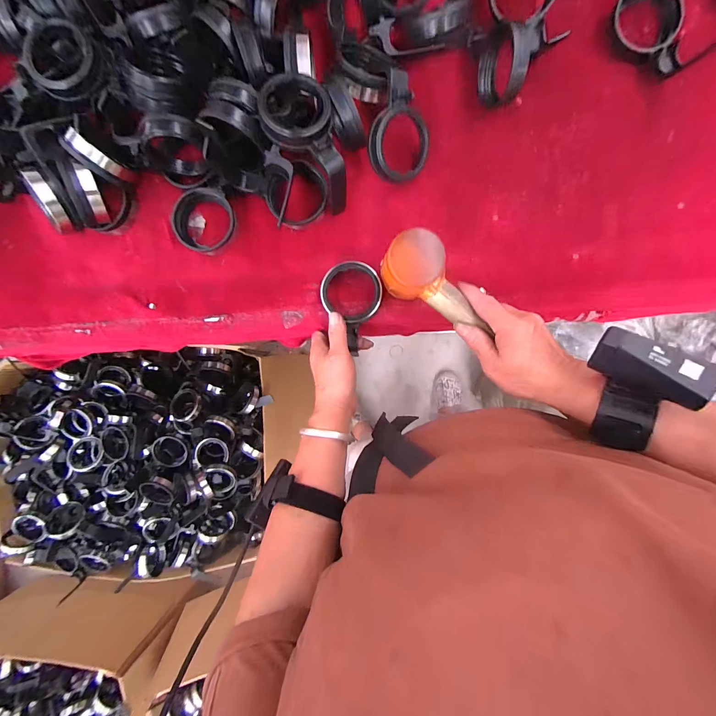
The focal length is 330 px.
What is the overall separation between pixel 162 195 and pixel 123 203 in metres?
0.047

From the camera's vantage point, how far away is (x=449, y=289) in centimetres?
32.6

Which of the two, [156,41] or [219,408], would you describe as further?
[219,408]

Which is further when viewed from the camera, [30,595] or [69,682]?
[30,595]

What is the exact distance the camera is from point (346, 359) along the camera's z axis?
36.2 cm

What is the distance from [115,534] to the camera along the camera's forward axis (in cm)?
79.0

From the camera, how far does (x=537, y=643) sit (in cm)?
13.0

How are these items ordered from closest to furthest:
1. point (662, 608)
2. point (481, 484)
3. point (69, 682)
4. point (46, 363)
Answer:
point (662, 608) → point (481, 484) → point (46, 363) → point (69, 682)

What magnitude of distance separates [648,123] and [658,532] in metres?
0.472

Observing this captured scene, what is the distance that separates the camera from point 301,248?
0.398 metres

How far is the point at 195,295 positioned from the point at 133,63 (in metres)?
0.238

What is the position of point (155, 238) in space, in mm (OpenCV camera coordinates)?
(-252, -149, 407)

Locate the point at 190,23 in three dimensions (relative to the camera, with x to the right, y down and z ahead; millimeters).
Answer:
(-177, -354, 345)

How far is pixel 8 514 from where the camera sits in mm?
837

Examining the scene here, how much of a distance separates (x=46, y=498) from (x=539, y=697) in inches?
43.09

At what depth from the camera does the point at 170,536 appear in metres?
0.737

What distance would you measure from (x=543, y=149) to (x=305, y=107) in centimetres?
27.8

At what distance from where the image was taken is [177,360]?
778 millimetres

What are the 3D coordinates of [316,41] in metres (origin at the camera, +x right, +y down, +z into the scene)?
(-0.047, -0.362, 0.374)

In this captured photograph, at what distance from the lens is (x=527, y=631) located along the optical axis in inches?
5.23

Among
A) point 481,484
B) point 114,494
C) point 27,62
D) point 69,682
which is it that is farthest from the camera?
point 69,682

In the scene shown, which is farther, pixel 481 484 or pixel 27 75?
pixel 27 75

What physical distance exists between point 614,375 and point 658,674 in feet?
0.619
